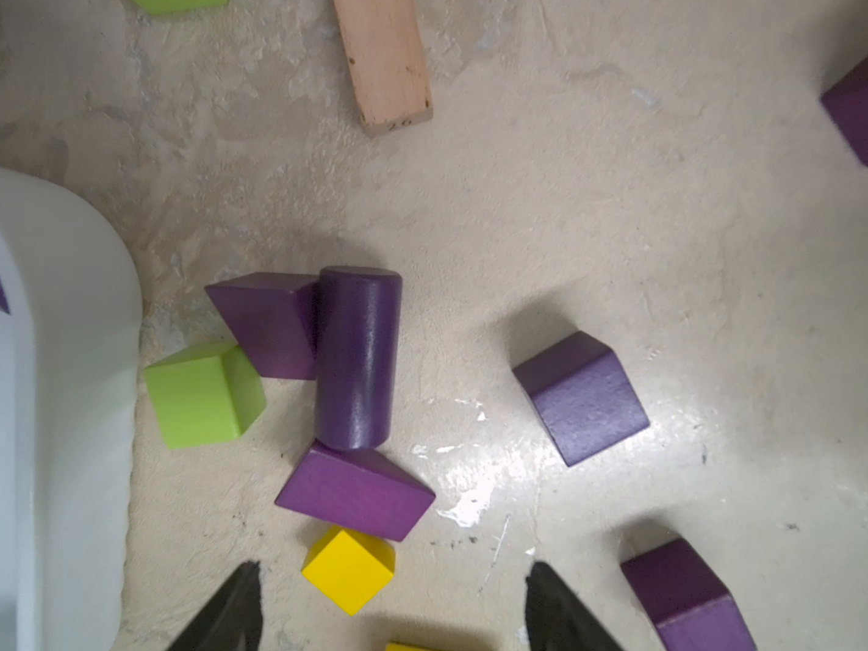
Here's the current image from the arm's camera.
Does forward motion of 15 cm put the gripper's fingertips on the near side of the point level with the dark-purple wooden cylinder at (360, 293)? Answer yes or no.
No.
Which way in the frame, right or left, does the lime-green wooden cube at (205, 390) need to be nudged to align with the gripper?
Right.
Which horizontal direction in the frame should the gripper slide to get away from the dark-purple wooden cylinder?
Right.
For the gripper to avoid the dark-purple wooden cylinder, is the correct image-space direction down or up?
Down.
